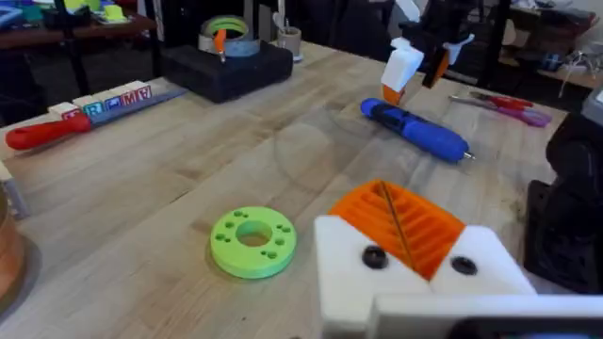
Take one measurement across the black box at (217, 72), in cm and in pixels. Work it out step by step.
Physical size: about 26.5 cm
Edges: (164, 75), (291, 69)
Size in pixels = sqrt((291 - 164)^2 + (75 - 69)^2) = 127 px
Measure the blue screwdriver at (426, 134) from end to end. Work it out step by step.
Physical size: about 21.6 cm
Edges: (361, 102), (474, 158)
Size in pixels = sqrt((474 - 361)^2 + (158 - 102)^2) = 126 px
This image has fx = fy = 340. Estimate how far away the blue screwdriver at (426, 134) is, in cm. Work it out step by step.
Distance = focal length * physical size / size in pixels = 340 * 21.6 / 126 = 58.3 cm
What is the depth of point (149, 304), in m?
0.305
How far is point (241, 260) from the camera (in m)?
0.332
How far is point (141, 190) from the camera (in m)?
0.427
